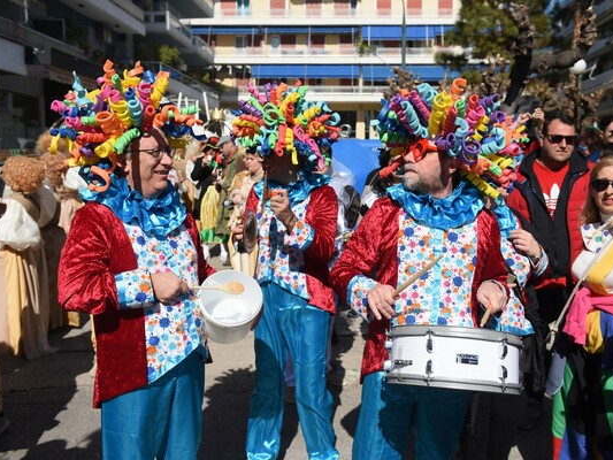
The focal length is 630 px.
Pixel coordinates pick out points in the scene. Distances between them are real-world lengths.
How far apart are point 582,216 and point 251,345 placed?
3659 millimetres

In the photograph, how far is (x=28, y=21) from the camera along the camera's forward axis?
2183cm

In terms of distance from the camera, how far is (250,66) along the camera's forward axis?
54.4 m

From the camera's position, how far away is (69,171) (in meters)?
6.85

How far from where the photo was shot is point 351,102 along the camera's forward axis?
175 feet

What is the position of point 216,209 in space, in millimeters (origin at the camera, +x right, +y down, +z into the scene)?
(-1323, -297, 9392)

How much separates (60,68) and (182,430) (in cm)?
2087

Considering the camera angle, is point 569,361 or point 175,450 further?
point 569,361

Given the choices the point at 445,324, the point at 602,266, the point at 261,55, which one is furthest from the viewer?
the point at 261,55

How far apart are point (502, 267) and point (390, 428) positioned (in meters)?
0.92

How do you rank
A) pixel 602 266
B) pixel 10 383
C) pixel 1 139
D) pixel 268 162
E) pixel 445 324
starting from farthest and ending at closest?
pixel 1 139
pixel 10 383
pixel 268 162
pixel 602 266
pixel 445 324

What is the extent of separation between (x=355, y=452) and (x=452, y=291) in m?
0.90

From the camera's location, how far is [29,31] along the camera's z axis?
67.0ft

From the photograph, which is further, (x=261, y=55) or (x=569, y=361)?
(x=261, y=55)

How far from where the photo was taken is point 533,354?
11.5ft

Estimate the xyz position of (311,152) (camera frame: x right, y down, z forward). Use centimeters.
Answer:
(3, -47, 383)

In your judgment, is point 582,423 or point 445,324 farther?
point 582,423

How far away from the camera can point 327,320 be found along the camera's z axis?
385cm

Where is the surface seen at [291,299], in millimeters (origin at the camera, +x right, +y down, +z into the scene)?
(-89, 414, 3776)

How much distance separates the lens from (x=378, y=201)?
3051mm

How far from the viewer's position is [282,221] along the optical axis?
3529 millimetres

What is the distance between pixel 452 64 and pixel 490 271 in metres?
24.1

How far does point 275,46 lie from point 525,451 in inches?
2133
